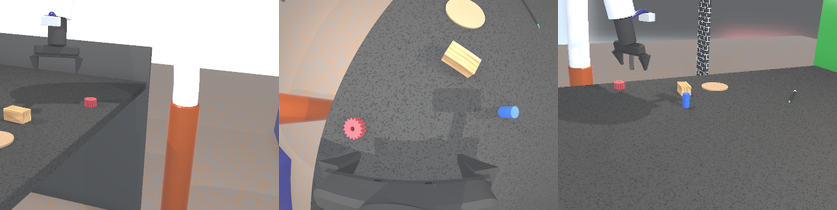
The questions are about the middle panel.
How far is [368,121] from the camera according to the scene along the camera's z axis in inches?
8.62

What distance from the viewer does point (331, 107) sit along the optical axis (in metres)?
0.218

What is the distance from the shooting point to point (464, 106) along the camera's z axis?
0.733 feet

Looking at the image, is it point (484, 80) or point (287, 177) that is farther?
point (287, 177)

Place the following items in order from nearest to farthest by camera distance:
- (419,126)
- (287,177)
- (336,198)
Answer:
(336,198), (419,126), (287,177)

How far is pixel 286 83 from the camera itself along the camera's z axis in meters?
0.830

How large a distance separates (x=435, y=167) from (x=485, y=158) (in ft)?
0.320

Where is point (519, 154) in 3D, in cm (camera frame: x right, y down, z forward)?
(22.3, 10.8, 22.3)

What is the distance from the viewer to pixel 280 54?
0.837 metres

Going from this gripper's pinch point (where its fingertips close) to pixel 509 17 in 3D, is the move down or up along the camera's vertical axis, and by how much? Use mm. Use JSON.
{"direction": "up", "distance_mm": 275}

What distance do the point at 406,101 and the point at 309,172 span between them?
4.186ft

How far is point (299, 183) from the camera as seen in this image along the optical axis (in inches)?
31.33

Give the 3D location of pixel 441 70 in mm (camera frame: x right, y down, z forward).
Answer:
(40, -60, 225)

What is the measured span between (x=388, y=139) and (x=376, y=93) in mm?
80

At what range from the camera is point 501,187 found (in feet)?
0.719

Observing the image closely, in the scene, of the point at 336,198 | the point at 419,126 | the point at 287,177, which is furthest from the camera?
the point at 287,177

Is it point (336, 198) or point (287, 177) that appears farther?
point (287, 177)

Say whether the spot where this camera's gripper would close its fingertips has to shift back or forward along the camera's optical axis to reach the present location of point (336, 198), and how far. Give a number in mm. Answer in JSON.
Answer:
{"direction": "back", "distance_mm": 76}

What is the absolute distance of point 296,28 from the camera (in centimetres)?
85.1

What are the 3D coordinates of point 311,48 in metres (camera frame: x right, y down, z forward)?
(-0.946, -0.497, 0.847)

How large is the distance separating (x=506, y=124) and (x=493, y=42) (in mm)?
169

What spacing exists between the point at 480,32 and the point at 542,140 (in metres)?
0.301

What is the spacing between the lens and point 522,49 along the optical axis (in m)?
0.232

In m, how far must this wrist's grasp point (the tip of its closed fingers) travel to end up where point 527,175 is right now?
0.320

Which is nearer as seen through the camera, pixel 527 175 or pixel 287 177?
pixel 527 175

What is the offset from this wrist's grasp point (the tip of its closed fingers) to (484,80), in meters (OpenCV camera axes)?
(0.134, -0.099, 0.097)

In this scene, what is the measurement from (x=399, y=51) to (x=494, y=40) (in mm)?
199
